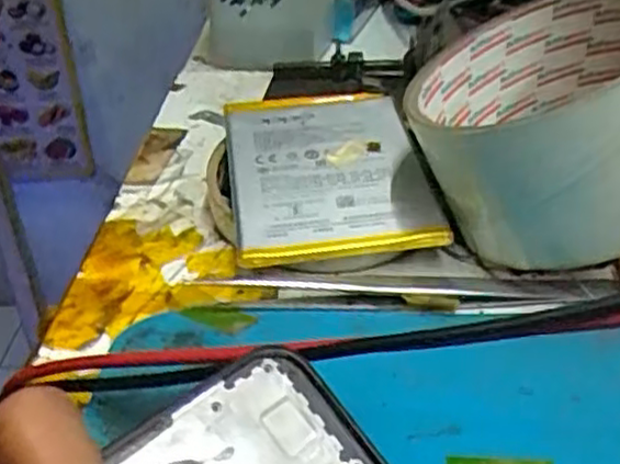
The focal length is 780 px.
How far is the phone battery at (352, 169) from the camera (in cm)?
25.8
